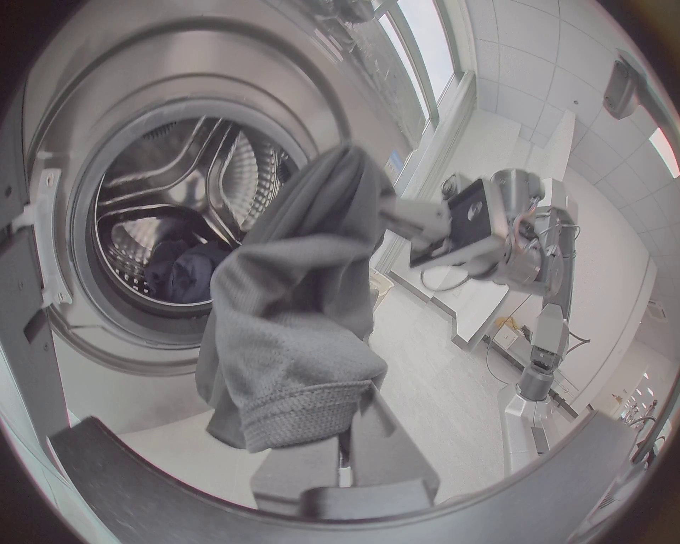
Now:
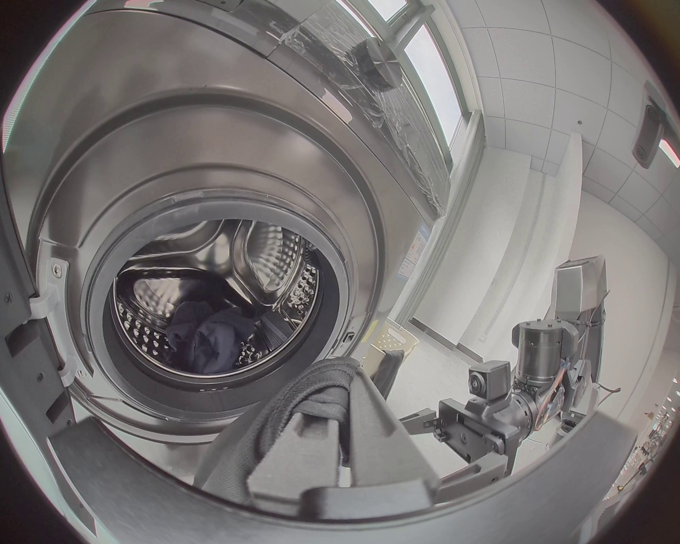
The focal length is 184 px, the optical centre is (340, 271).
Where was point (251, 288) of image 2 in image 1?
[227, 225]
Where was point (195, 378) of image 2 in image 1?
[173, 306]
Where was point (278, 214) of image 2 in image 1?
[254, 116]
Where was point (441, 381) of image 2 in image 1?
[416, 329]
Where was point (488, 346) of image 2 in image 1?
[462, 301]
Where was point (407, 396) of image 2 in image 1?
[384, 340]
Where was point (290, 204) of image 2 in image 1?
[265, 109]
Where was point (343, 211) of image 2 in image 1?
[314, 123]
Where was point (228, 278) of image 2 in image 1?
[205, 216]
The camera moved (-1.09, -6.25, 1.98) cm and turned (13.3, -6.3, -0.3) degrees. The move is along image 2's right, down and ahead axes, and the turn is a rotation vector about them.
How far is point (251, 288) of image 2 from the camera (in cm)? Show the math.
Same point in image 1: (227, 225)
Lens distortion: too large to triangulate
Estimated depth ≈ 47.3 cm
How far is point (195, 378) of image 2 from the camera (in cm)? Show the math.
Same point in image 1: (173, 306)
Lens distortion: too large to triangulate
Estimated depth ≈ 22.6 cm
